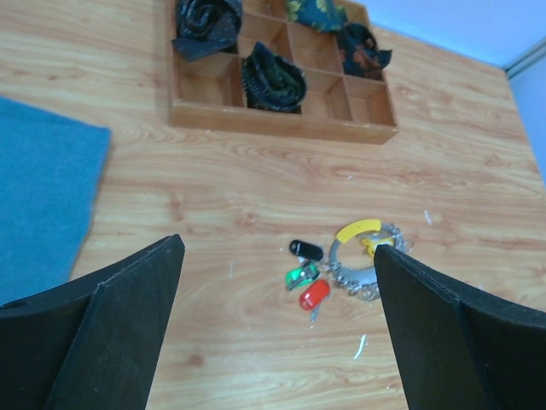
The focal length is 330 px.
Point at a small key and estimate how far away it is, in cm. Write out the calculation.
Location: (310, 272)
Edges: (291, 290), (315, 266)
Apparent size = √((315 − 291)² + (290 − 266)²) = 34 px
Actual size ≈ 4.5 cm
Distance = focal length × actual size ÷ apparent size = 330 × 4.5 ÷ 34 = 43.7 cm
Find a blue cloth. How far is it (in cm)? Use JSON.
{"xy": [52, 154], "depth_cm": 33.6}
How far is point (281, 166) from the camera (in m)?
0.47
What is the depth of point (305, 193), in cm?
47.3
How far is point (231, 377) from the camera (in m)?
0.36
